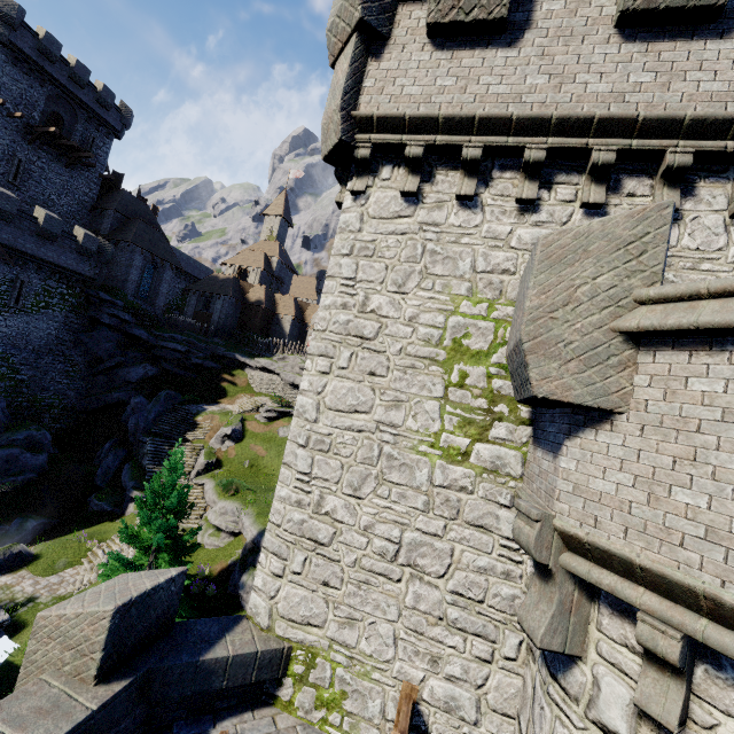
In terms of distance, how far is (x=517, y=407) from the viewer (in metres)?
5.80

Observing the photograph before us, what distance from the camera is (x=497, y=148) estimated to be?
621 centimetres

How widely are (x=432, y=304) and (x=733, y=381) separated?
4011mm

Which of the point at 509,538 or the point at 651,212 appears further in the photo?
the point at 509,538

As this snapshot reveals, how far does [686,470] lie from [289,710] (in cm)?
688

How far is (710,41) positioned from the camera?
5469mm

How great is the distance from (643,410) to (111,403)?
131 feet

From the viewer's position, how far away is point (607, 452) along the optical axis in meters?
3.70

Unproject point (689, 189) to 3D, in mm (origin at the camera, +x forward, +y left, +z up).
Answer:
(5613, -4938, 2710)

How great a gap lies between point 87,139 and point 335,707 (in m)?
48.1

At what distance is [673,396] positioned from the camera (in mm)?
3342

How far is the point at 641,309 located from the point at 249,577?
18.1 m

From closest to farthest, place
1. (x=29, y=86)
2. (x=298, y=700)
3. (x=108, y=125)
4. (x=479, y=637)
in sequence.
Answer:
1. (x=479, y=637)
2. (x=298, y=700)
3. (x=29, y=86)
4. (x=108, y=125)

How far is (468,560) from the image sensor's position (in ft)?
18.7

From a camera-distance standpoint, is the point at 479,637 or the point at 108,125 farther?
the point at 108,125

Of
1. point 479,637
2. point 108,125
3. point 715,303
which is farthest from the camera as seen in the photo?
point 108,125

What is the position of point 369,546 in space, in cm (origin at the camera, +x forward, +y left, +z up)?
(608, -5, -297)

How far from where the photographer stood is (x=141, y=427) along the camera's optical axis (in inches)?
1215

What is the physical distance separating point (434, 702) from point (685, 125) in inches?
370

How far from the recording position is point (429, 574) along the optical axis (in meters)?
5.80

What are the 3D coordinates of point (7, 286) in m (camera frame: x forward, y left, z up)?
(27.22, 26.67, 6.00)

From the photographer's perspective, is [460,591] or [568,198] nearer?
[460,591]

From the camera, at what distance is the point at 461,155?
6562 mm
